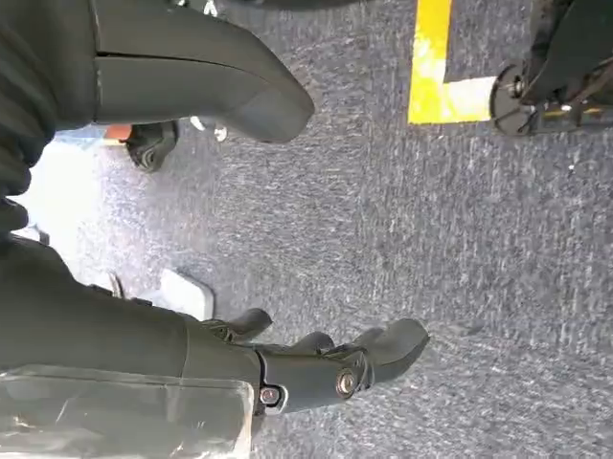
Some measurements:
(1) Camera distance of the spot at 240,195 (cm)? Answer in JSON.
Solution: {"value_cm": 105.1}
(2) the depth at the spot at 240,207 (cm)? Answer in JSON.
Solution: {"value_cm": 105.3}
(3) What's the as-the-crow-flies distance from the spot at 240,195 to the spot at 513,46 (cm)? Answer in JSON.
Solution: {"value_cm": 68.4}
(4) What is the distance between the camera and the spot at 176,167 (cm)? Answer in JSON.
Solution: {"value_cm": 129.5}
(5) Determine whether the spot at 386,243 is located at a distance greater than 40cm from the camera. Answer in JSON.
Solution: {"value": true}
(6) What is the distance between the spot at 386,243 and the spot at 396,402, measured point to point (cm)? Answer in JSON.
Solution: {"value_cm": 28.2}
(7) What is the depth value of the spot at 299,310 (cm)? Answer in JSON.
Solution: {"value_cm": 90.3}
